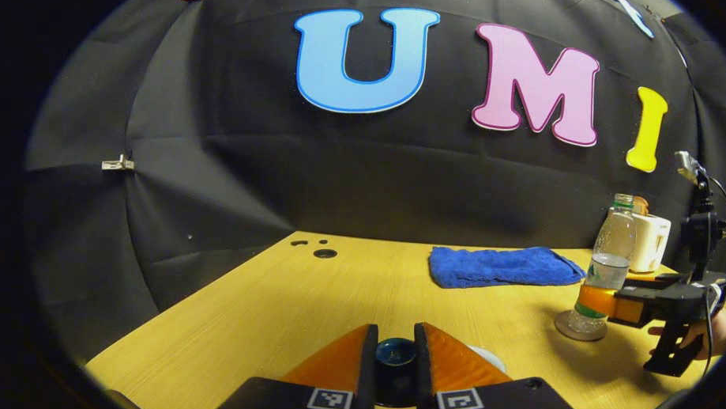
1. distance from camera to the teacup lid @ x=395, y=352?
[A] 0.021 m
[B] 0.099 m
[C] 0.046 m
B
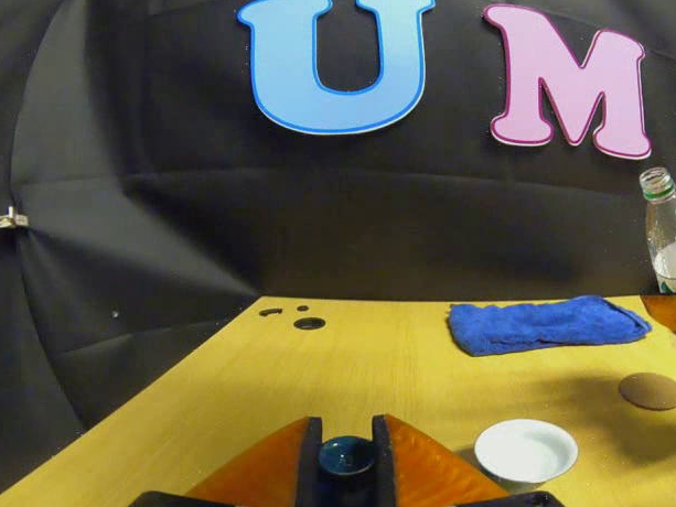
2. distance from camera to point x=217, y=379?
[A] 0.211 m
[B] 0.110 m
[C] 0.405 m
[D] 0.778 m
C
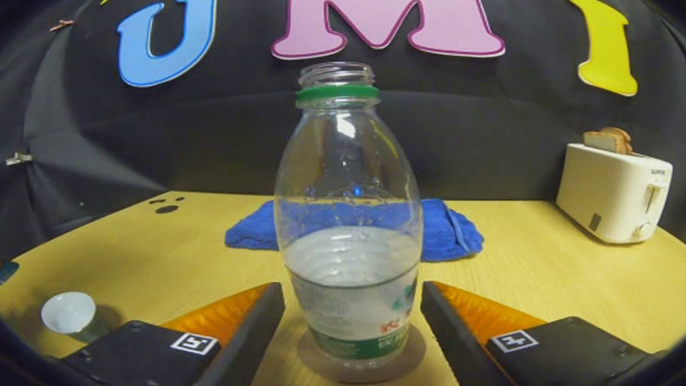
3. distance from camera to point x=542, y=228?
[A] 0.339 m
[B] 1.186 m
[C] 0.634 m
A
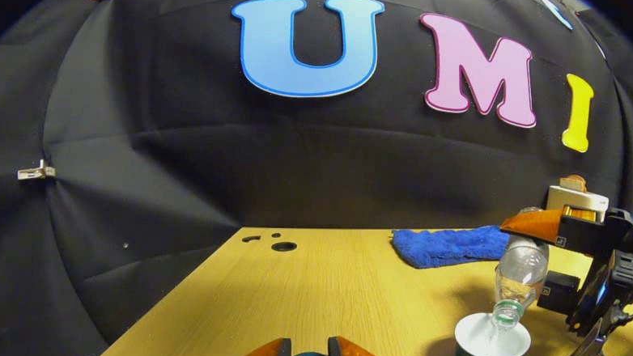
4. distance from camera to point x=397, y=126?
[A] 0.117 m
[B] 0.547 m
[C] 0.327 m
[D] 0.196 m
B
